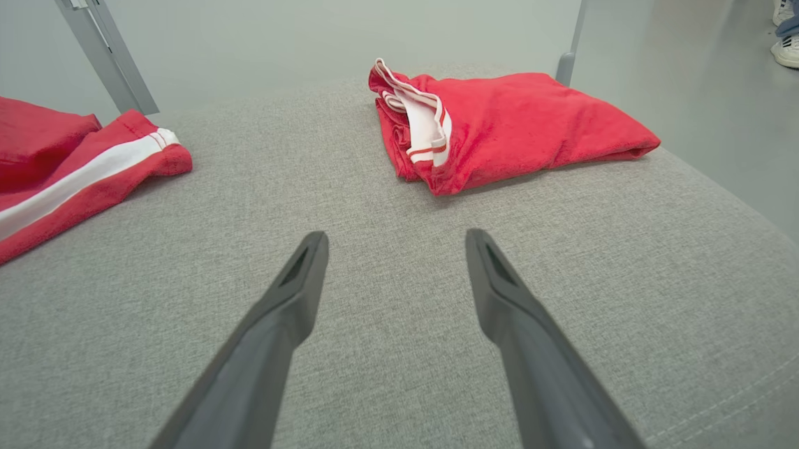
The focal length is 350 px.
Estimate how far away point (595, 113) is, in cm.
29.0
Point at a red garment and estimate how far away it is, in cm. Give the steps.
Position in the image: (510, 126)
Edge pixels: (381, 124), (652, 149)
Size in pixels = √((652 − 381)² + (149 − 124)²) = 272 px
Actual size ≈ 22.5 cm
Depth = focal length × actual size ÷ size in pixels = 350 × 22.5 ÷ 272 = 29.0 cm
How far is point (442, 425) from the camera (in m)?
0.156
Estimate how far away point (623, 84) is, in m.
1.708
